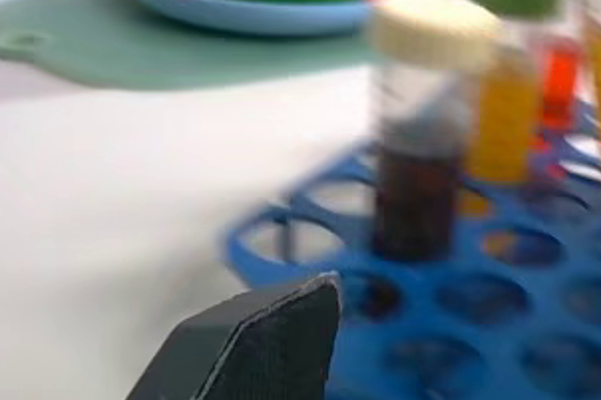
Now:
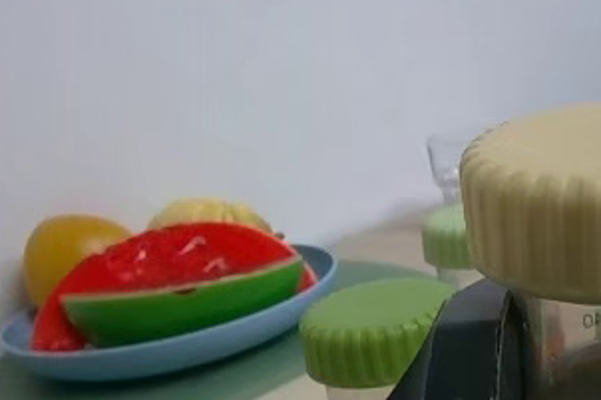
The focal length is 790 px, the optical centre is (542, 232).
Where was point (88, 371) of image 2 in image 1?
[190, 13]
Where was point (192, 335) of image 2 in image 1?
[279, 6]
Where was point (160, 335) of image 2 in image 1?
[252, 0]
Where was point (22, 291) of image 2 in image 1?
out of view
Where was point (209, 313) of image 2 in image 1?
out of view
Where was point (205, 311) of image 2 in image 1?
out of view
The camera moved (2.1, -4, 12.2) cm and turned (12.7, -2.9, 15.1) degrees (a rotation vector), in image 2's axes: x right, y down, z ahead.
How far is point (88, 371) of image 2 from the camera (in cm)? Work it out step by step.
Match in image 1: (190, 13)
Lens distortion: too large to triangulate
Estimated depth: about 40.7 cm
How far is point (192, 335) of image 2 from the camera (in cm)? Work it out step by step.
Match in image 1: (279, 6)
Lens distortion: small
Without the rotation = (279, 6) rotated by (-12.7, 2.9, -15.1) degrees = (304, 254)
Disparity in x = 304 - 192 = 112 px
Pixels from centre = 304 - 542 = -238 px
Depth = (focal length * move right - pixels from centre * move ahead) / disparity = (790 * 2.1 - (-238) * 12.2) / 112 = (1659 - (-2903.6)) / 112 = 4562.6 / 112 = 40.7 cm
